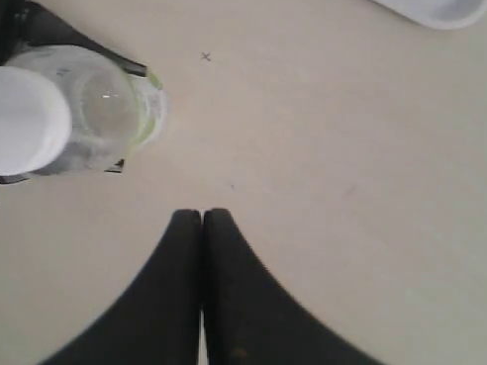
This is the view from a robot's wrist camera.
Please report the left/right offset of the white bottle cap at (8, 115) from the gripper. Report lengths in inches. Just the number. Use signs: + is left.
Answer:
+2.7
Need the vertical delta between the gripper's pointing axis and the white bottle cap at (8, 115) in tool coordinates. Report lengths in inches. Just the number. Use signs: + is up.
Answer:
+0.4
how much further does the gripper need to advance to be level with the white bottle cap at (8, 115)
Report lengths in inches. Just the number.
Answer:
2.6
